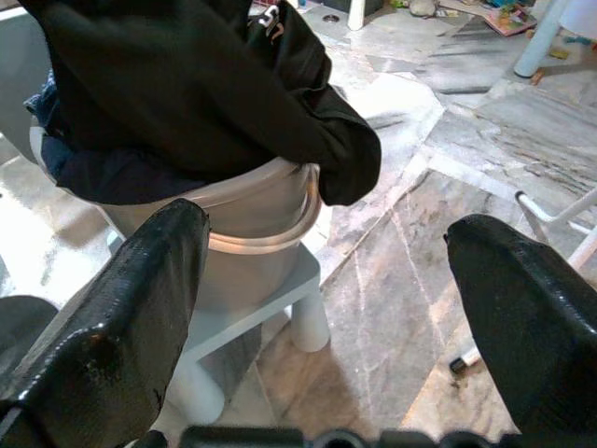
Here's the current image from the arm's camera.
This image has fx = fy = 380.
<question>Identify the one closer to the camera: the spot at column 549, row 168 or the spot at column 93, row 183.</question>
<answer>The spot at column 93, row 183 is nearer the lens.</answer>
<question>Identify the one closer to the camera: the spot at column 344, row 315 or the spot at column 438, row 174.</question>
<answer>The spot at column 344, row 315 is nearer the lens.</answer>
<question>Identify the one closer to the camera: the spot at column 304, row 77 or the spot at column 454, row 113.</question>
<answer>The spot at column 304, row 77 is nearer the lens.</answer>
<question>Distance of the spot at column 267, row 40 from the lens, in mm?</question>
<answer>351 millimeters or so.</answer>
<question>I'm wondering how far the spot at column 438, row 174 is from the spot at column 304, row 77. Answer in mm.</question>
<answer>They're about 805 millimeters apart.</answer>
